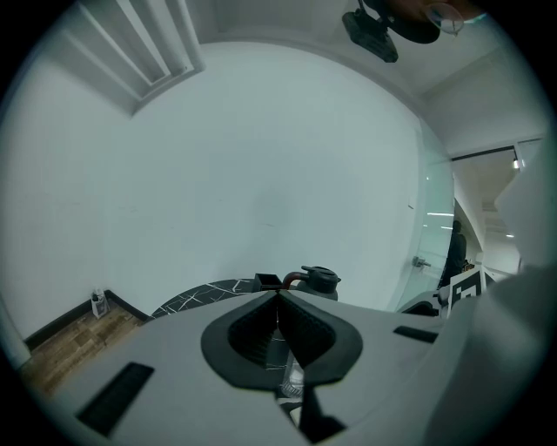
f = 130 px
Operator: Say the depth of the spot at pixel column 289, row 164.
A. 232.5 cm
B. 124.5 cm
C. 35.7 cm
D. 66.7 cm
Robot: D
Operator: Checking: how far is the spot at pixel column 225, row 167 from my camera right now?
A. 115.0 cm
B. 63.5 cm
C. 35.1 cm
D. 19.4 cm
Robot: B
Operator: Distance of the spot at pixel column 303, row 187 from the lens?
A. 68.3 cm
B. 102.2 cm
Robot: A
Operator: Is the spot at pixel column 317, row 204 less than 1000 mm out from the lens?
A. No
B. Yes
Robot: B
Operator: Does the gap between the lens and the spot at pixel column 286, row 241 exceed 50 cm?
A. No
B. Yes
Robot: B
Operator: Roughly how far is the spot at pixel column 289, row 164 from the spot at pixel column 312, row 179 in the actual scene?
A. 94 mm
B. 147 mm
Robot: B
